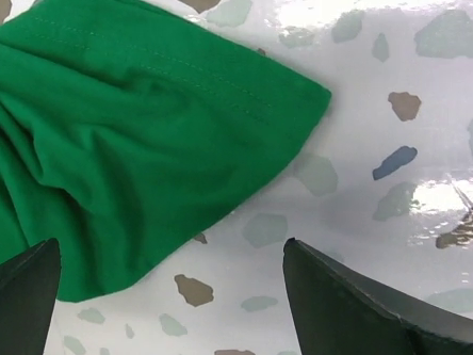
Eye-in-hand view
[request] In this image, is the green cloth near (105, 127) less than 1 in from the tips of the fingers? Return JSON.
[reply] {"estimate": false}
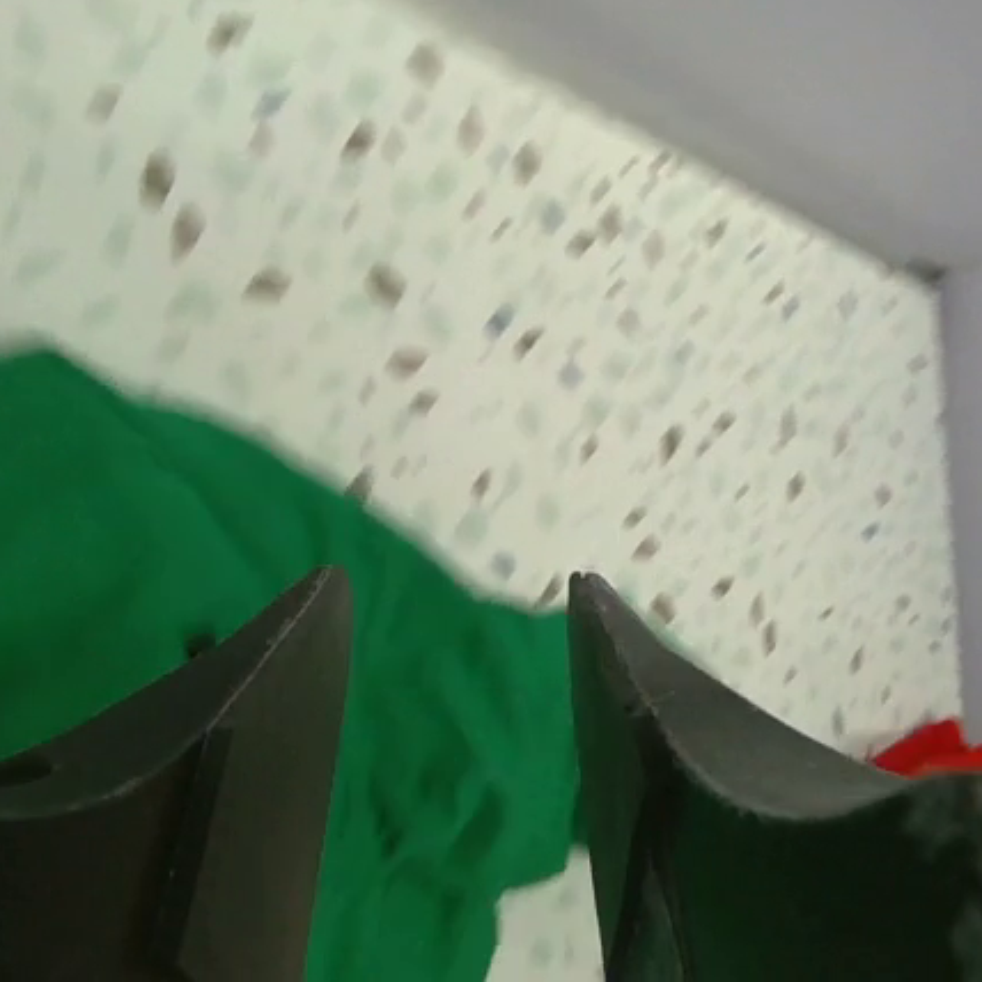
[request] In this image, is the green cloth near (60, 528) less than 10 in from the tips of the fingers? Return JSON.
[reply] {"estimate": true}
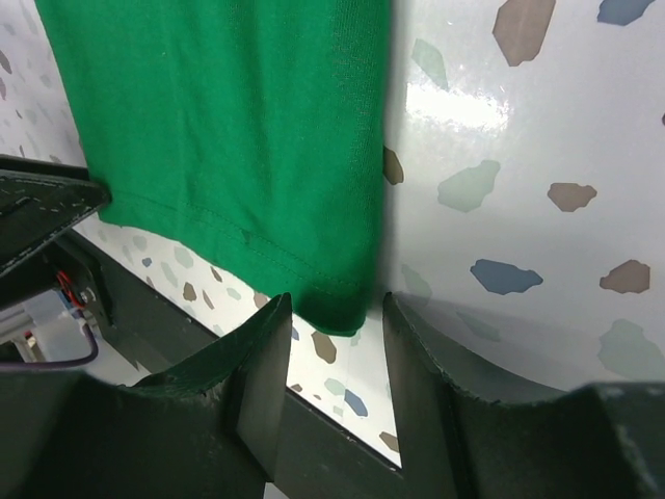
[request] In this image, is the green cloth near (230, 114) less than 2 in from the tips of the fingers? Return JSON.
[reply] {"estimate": false}
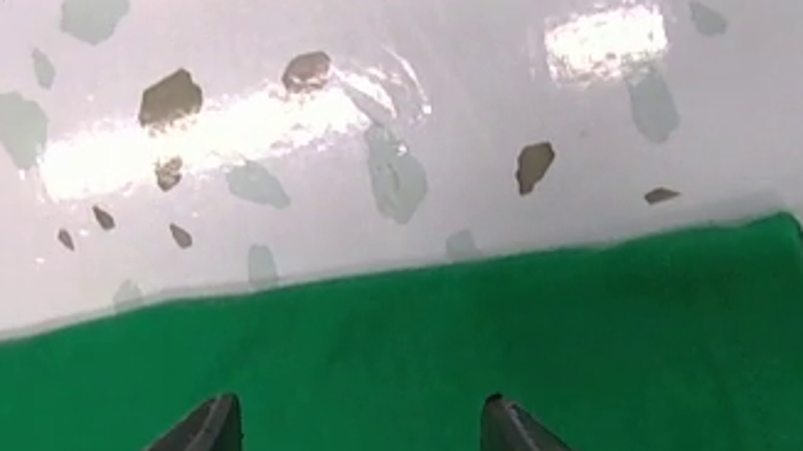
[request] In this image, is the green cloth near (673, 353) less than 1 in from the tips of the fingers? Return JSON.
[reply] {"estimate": false}
